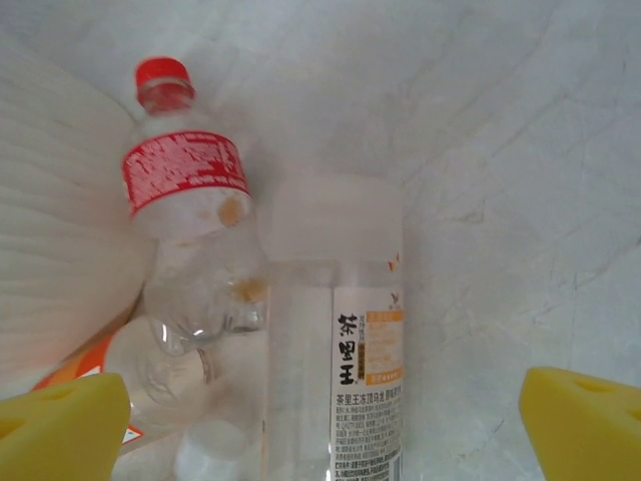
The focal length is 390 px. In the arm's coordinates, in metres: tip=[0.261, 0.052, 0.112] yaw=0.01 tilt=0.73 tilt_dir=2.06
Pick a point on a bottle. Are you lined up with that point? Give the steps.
Bottle: at (335, 323)
Spot straight below the gripper: (381, 361)
Gap right in the picture ≈ -0.014 m
Gap up in the picture ≈ 0.014 m
Picture right, in the arm's axes = (cos(yaw), sin(yaw)) = (cos(0.01), sin(0.01)) = (1.000, 0.010)
Picture up, in the arm's axes = (-sin(yaw), cos(yaw)) = (-0.010, 1.000)
Move = gap right × picture right + gap up × picture up = -0.014 × (1.000, 0.010) + 0.014 × (-0.010, 1.000) = (-0.014, 0.014) m
New position = tip + move = (0.261, 0.052) + (-0.014, 0.014) = (0.247, 0.066) m
Length of the move = √((-0.014)² + 0.014²) = 0.01980 m
Lined up (within 0.02 m)? 0.01980 < 0.02, so yes
